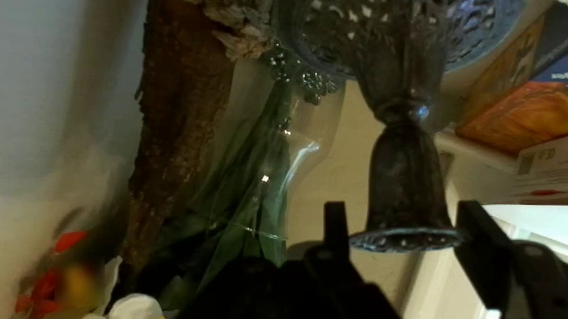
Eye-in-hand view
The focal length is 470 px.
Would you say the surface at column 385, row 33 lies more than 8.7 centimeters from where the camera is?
Yes
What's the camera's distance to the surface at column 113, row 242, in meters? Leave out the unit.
0.401
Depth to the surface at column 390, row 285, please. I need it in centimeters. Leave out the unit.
51.2
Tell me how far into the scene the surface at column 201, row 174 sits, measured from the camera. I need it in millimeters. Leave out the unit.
456
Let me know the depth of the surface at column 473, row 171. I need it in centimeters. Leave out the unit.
50.5
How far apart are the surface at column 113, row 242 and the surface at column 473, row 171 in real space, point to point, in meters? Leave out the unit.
0.372
